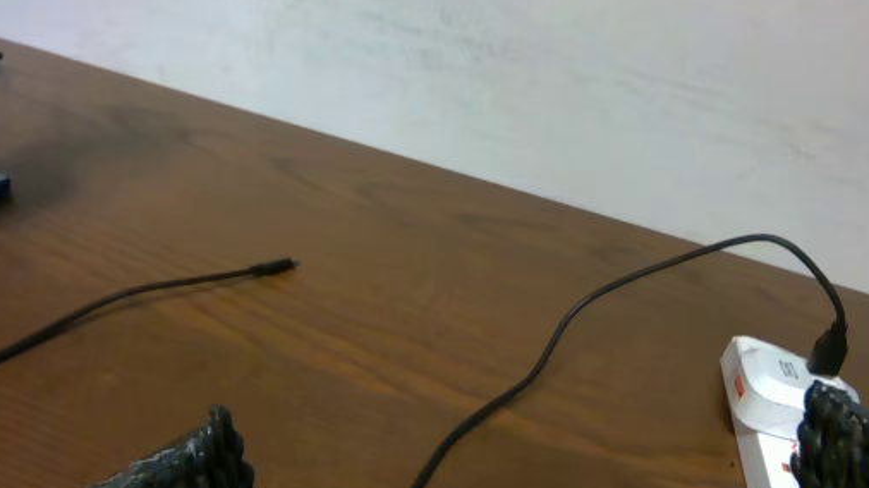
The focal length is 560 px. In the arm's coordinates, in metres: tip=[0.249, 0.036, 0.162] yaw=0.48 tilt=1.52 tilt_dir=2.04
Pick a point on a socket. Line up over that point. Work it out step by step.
Socket: at (771, 449)
Going straight down, the gripper lands: below the picture
Error right in the picture ≈ 0.182 m
Error up in the picture ≈ 0.164 m
Picture right, in the arm's axes = (cos(yaw), sin(yaw)) = (cos(0.48), sin(0.48)) = (0.887, 0.462)
Picture up, in the arm's axes = (-sin(yaw), cos(yaw)) = (-0.462, 0.887)
Move = error right × picture right + error up × picture up = 0.182 × (0.887, 0.462) + 0.164 × (-0.462, 0.887) = (0.086, 0.230) m
New position = tip + move = (0.249, 0.036) + (0.086, 0.230) = (0.335, 0.266) m
Distance to move = √(0.086² + 0.230²) = 0.246 m
Lined up to begin with (within 0.02 m)? 0.246 ≥ 0.02, so no
